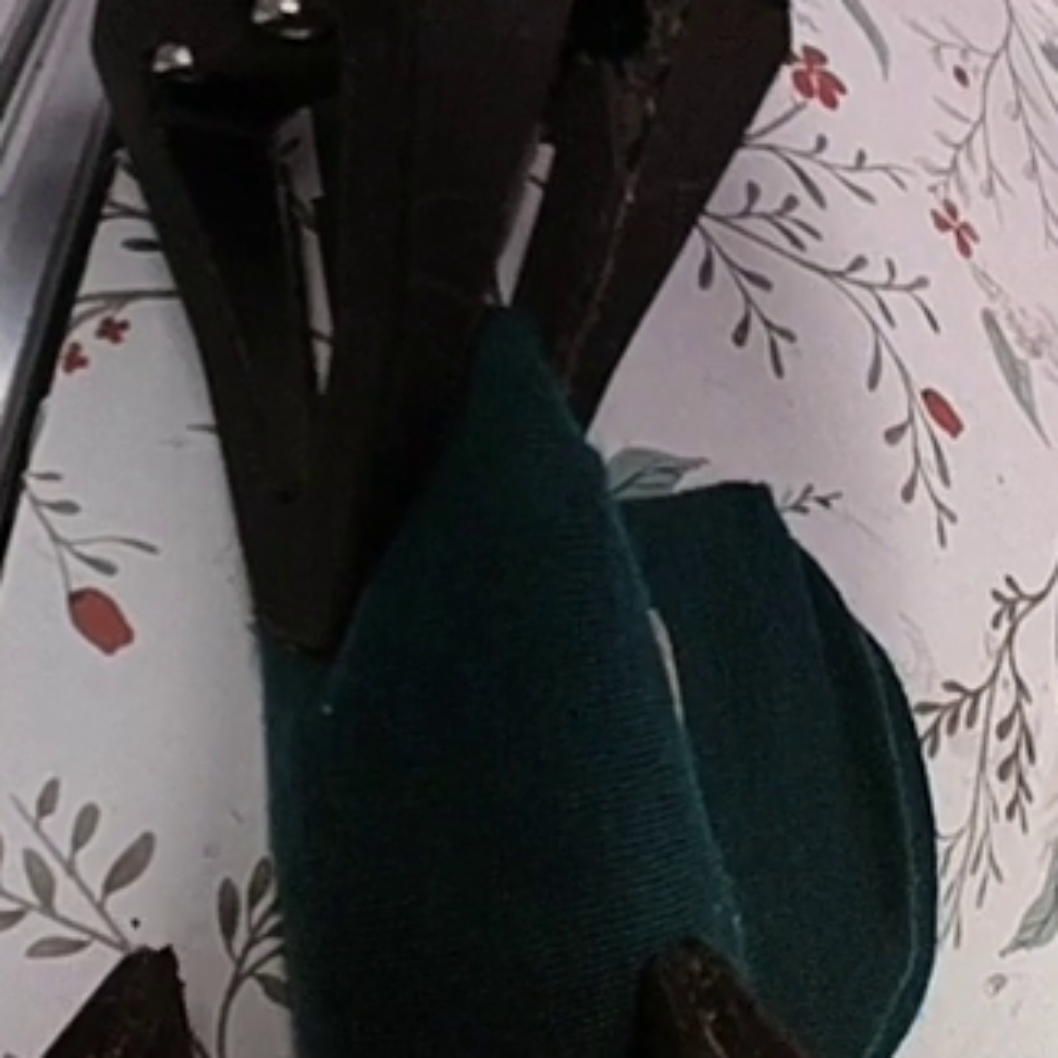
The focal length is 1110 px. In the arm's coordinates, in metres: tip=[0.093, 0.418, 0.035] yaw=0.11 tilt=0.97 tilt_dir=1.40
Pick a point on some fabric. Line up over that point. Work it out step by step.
Fabric: pixel (501, 817)
Spot straight below the gripper: (415, 995)
Error right in the image ≈ 0.004 m
Error up in the image ≈ 0.016 m
Image right, in the arm's axes = (cos(yaw), sin(yaw)) = (cos(0.11), sin(0.11)) = (0.994, 0.110)
Image up, in the arm's axes = (-sin(yaw), cos(yaw)) = (-0.110, 0.994)
Move = error right × image right + error up × image up = 0.004 × (0.994, 0.110) + 0.016 × (-0.110, 0.994) = (0.002, 0.016) m
Target = tip + move = (0.093, 0.418) + (0.002, 0.016) = (0.095, 0.434) m
Length of the move = √(0.002² + 0.016²) = 0.016 m
Lined up before the move (within 0.02 m)? 0.016 < 0.02, so yes
